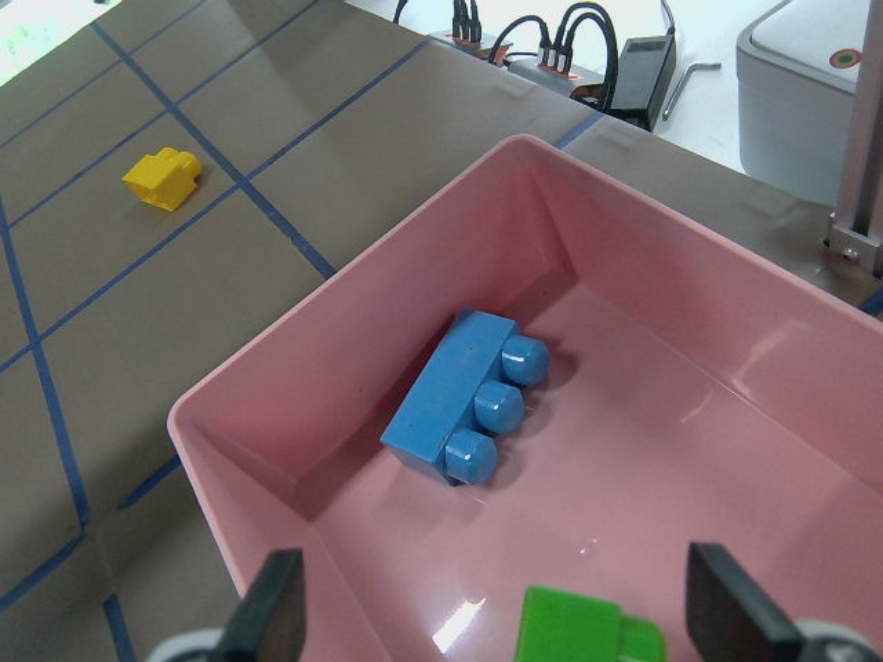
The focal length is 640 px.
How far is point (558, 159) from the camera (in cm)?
32.4
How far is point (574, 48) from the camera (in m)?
0.62
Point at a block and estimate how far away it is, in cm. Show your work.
Position in the image: (464, 399)
Opposite edges: (426, 472), (517, 326)
Size in pixels = sqrt((517 - 426)**2 + (472 - 326)**2) = 172 px
True size ~ 9.8 cm
Depth = focal length * true size / size in pixels = 640 * 9.8 / 172 = 36.5 cm
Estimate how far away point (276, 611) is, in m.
0.12
